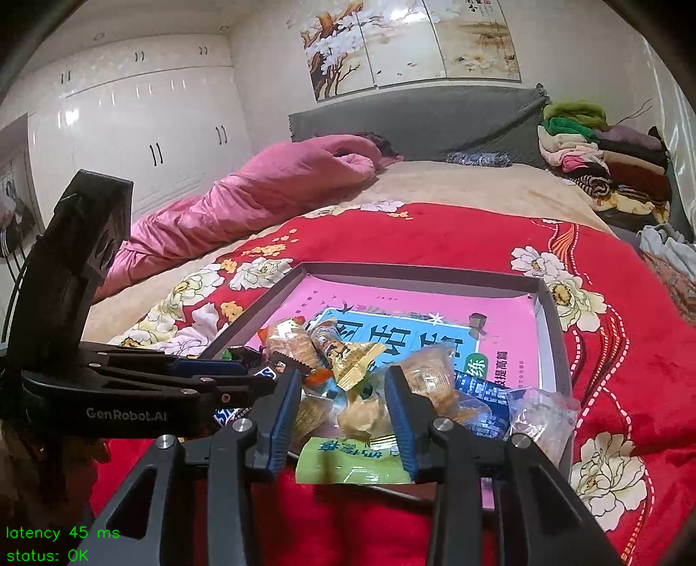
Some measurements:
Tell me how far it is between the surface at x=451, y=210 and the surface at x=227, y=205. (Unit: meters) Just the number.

0.600

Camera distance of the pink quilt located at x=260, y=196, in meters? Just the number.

0.711

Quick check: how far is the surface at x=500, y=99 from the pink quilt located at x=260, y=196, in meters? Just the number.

1.789

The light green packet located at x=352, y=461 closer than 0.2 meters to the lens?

yep

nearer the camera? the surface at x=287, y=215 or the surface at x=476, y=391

surface at x=476, y=391

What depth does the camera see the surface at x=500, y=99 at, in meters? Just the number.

1.194

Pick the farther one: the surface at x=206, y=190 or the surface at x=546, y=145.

surface at x=206, y=190

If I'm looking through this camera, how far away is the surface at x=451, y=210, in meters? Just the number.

0.524

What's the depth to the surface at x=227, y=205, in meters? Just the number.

0.683

